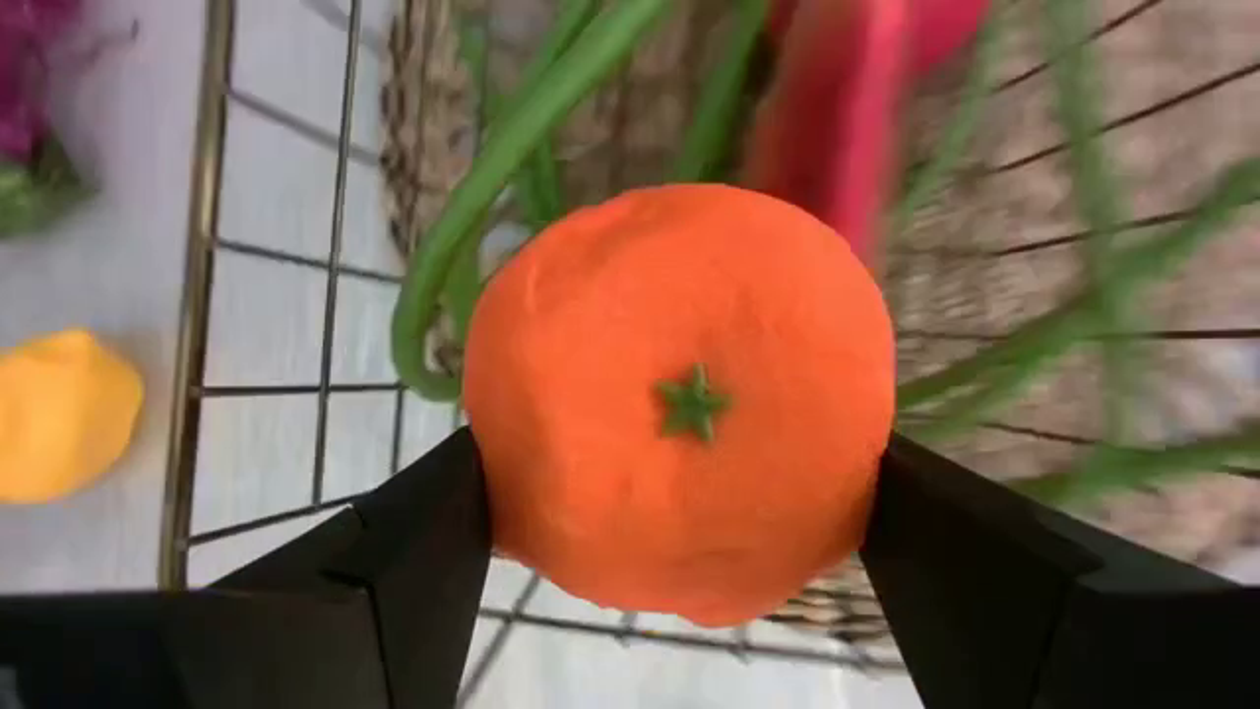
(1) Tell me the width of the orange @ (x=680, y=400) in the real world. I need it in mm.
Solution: 61 millimeters
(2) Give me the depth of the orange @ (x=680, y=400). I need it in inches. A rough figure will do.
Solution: 3 inches
